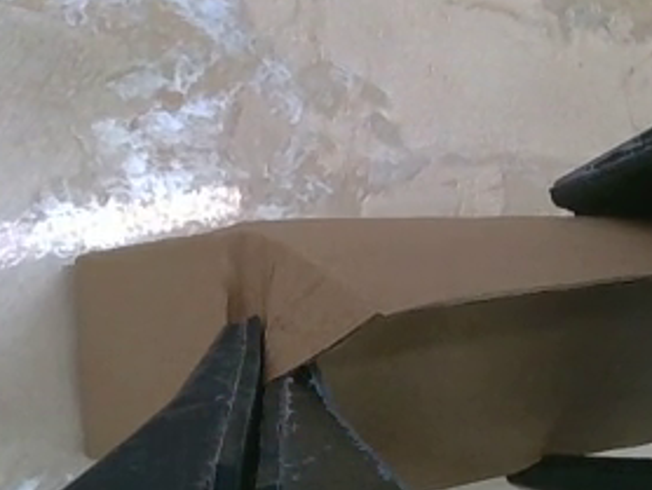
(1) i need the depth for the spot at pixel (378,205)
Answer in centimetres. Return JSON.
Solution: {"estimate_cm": 29.0}
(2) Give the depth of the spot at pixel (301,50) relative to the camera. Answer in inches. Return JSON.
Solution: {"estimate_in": 11.3}
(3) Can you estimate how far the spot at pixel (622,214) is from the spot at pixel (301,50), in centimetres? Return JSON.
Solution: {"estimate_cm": 12.1}
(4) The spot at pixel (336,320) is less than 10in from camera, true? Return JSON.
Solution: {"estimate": true}
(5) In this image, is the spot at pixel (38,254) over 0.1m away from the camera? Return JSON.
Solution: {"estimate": true}
